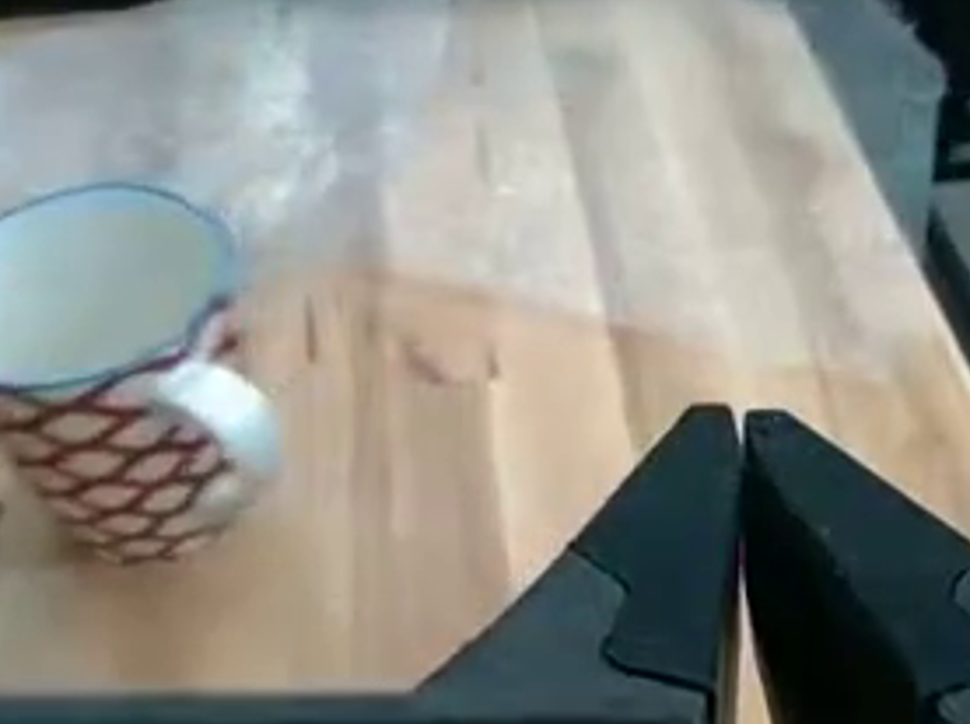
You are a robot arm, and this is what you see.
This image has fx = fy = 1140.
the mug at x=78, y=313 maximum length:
118 mm.
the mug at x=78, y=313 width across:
82 mm.
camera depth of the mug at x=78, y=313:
355 mm.
